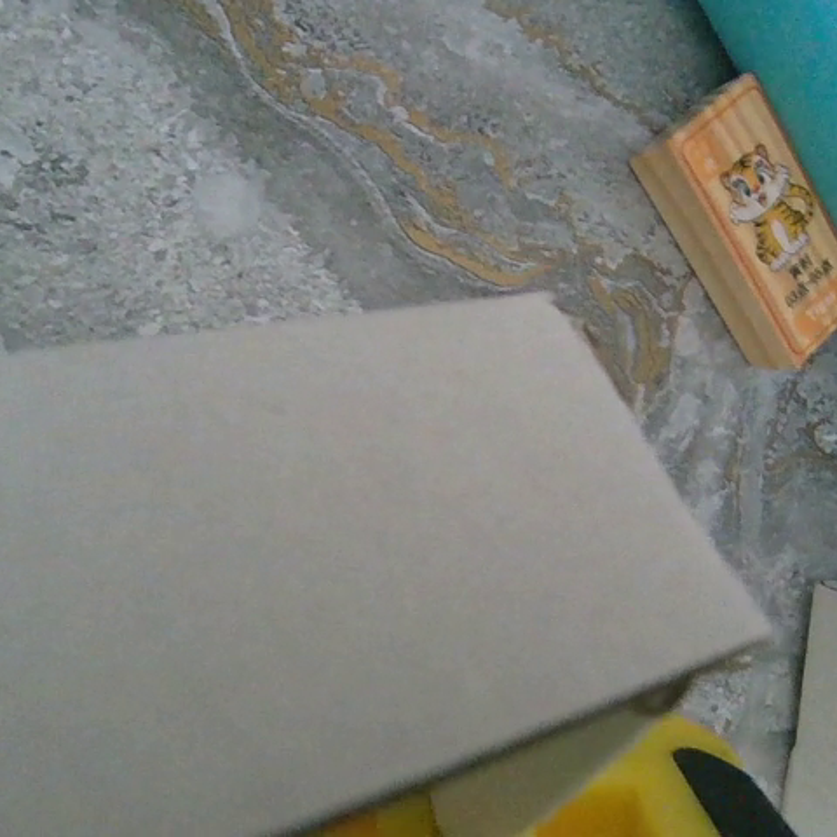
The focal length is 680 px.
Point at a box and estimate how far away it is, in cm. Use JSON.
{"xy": [724, 178], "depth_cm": 14.5}
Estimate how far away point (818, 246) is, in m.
0.155
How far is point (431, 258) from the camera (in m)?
0.139
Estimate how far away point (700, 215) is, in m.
0.147
